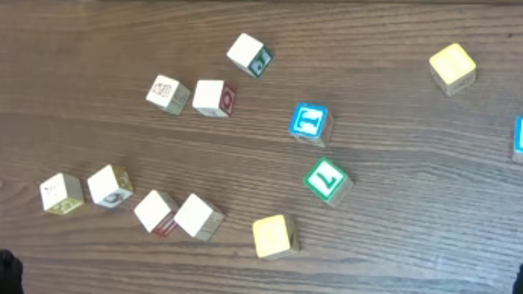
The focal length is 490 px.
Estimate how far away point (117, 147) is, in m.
0.555
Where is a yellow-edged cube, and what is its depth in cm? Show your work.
Pixel: (452, 62)
Edge pixels: (441, 52), (465, 87)
Size in pixels = sqrt((465 - 441)^2 + (87 - 52)^2) = 42 px
Actual size: about 3.8 cm
Distance = focal length * actual size / size in pixels = 490 * 3.8 / 42 = 44.3 cm
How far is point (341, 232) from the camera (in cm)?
43.5
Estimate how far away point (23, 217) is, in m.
0.560
